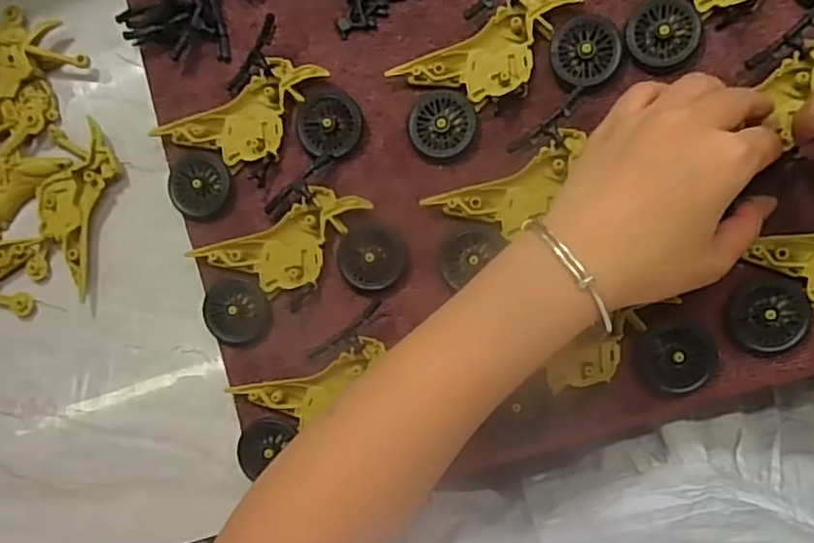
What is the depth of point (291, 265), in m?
0.355
